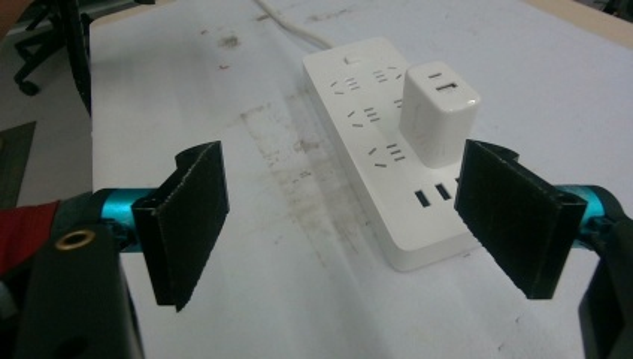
[request] How much distance separates the camera from the charger at (436, 112) in millimetres? Answer in JSON.
[reply] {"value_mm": 182}
[request] So how far away from us is pixel (451, 59) in this picture in millimetres? Answer in JSON.
[reply] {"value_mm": 328}
[request] Let me know the depth of pixel (453, 265). Measure in millimetres. Answer in JSON.
[reply] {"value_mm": 198}
[request] Where along the depth axis is pixel (327, 223), counting from the camera in millimetres? Answer in JSON.
[reply] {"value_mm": 225}
[request] How far from the camera would you say pixel (471, 247) is in millimetres? Answer in JSON.
[reply] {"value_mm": 197}
[request] Tell me if pixel (324, 117) is nearer to the camera than 120mm. Answer in JSON.
[reply] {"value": false}
[request] Guess how far pixel (238, 163) is from the lens. Measure in millimetres. Answer in JSON.
[reply] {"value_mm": 270}
